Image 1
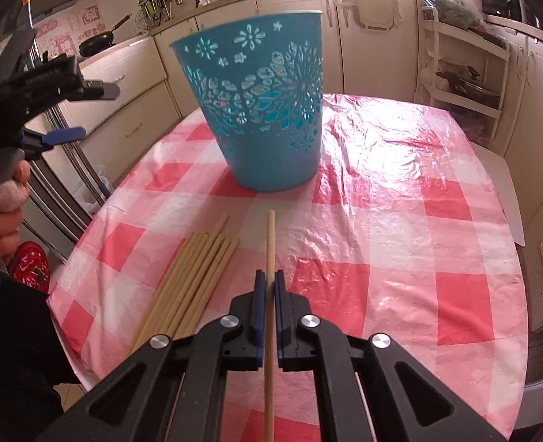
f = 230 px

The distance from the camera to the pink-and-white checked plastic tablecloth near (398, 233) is 6.4in.
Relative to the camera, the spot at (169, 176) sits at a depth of 10.8in.
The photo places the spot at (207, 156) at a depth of 11.3in.
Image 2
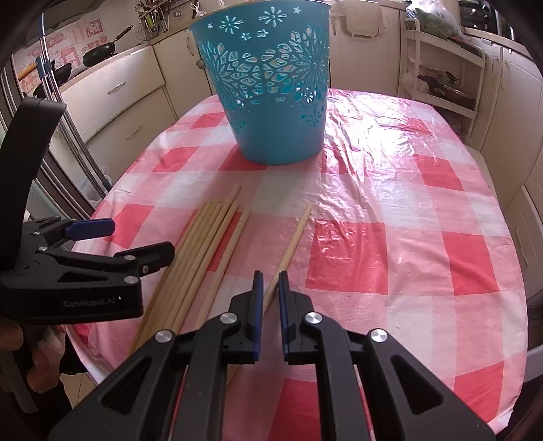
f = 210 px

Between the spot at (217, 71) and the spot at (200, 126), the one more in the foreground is the spot at (217, 71).
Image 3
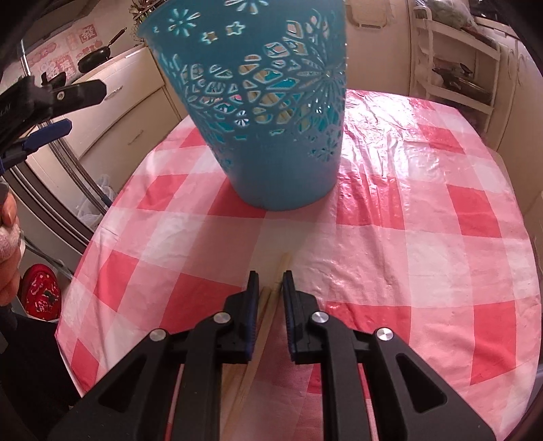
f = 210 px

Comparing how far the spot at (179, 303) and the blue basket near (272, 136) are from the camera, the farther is the spot at (179, 303).
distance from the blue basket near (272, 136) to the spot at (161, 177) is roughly 7.6in
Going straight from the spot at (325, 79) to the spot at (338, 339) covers 4.6in.
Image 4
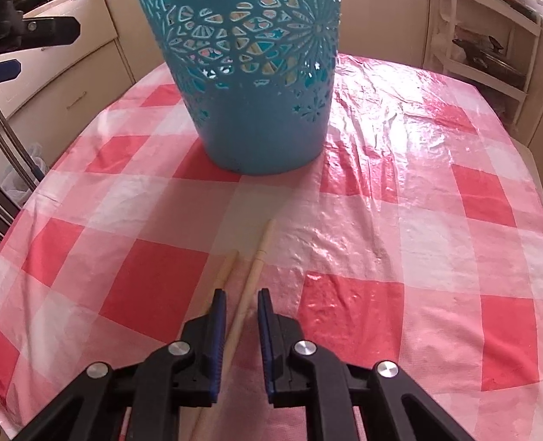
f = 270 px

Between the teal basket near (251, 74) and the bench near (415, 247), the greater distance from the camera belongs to the bench.
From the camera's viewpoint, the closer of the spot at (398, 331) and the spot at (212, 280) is the spot at (398, 331).
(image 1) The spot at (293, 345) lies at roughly 2.8in from the camera.
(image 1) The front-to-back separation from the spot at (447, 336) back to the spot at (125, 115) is 34.2in.
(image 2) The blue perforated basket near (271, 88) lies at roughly 5.4in from the camera.
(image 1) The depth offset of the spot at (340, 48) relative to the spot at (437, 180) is 23.1in.
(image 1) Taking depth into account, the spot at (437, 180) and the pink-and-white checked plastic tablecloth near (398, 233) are 3.7in apart.
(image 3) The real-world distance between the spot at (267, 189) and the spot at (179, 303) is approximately 4.1in.
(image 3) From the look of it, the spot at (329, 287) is 4.8in from the camera.
